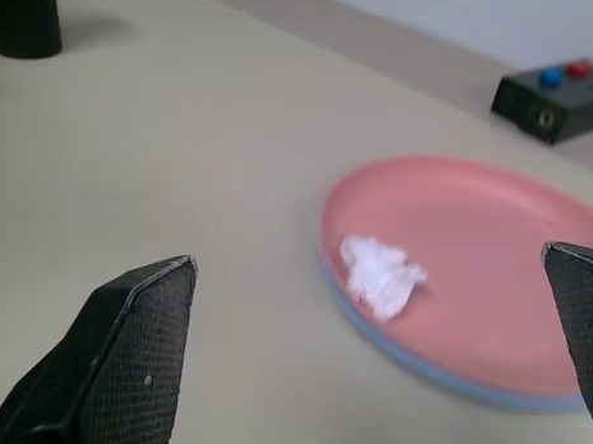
Find the true width of the small white crumpled scrap at [377, 277]. Give it in mm.
52

Estimate the camera's range to the small white crumpled scrap at [377, 277]. Give it in mm.
283

